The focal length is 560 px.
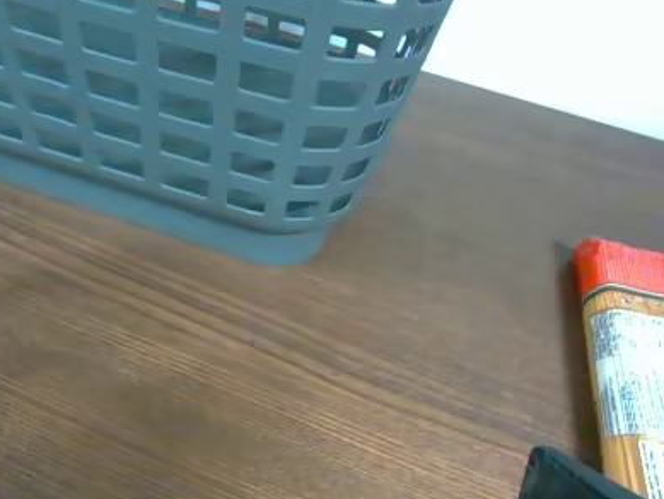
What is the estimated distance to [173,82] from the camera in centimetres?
24.7

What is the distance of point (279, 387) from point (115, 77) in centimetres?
17.0

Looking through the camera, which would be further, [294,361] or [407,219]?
[407,219]

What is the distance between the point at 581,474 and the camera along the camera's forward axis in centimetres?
8.5

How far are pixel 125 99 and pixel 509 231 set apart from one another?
0.281 m

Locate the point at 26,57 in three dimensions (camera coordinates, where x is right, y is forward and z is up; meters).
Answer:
(-0.155, 0.264, 0.098)

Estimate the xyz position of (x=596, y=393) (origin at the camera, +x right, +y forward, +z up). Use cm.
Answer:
(13.4, 30.3, -7.4)

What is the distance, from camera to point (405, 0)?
0.217 m

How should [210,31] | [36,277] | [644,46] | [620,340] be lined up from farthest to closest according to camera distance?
[644,46], [620,340], [36,277], [210,31]

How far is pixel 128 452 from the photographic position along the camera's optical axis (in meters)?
0.228

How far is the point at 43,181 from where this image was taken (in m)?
0.331

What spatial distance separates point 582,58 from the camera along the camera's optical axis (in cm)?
56.8

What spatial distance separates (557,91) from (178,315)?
468 mm

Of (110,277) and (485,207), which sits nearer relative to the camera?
(110,277)

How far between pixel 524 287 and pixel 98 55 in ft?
0.944

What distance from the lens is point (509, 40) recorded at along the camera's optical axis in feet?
1.870

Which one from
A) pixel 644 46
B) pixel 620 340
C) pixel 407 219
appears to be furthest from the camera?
pixel 644 46

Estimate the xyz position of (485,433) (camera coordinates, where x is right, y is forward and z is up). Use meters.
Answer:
(0.075, 0.284, -0.091)

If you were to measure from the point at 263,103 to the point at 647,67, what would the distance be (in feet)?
1.512

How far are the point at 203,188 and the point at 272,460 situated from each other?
14.6 cm

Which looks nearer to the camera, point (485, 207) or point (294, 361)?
point (294, 361)

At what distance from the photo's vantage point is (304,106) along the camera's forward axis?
24.6 cm

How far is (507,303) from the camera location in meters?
0.360
